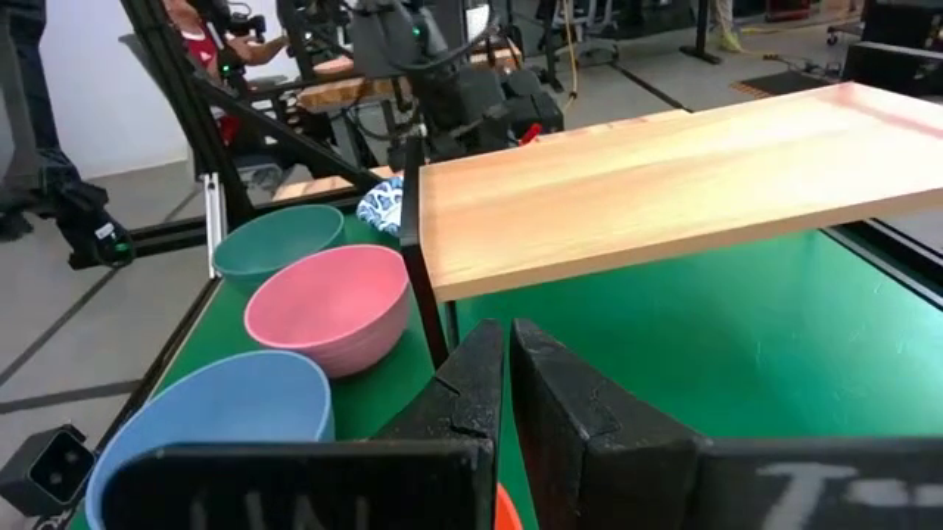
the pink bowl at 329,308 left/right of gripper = left
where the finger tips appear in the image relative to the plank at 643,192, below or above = below
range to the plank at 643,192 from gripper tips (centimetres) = 24.6
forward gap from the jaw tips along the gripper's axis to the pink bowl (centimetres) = 34.7
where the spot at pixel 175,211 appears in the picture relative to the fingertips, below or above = above
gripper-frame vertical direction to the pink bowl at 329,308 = down
